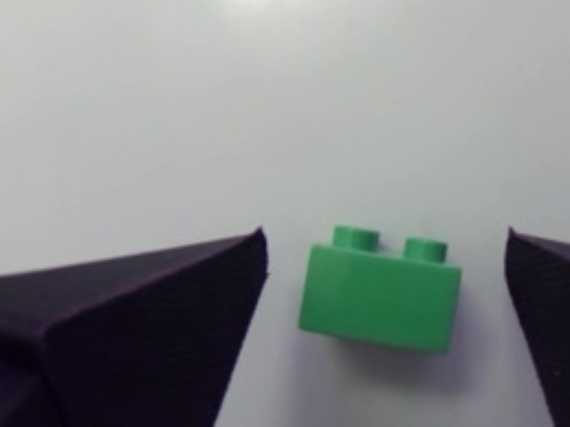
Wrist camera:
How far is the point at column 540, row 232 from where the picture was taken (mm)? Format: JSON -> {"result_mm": 122}
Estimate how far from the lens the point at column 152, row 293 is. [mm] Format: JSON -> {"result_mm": 69}
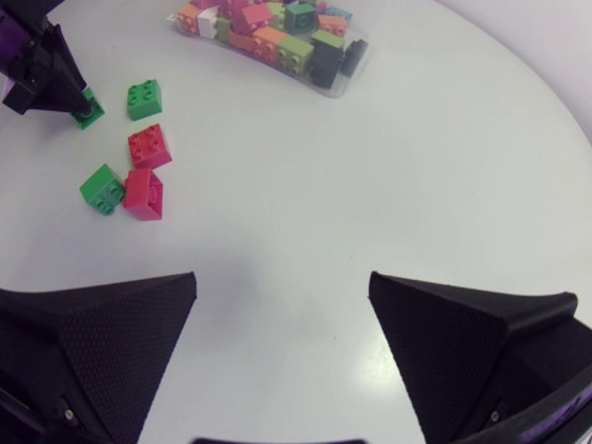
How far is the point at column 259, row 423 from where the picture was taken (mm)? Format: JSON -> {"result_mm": 170}
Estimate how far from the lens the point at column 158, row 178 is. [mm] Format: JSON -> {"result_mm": 202}
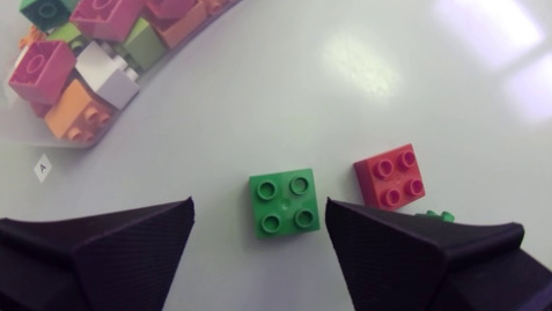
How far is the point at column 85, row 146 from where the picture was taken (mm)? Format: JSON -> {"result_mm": 134}
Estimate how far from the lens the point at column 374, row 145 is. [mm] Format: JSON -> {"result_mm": 152}
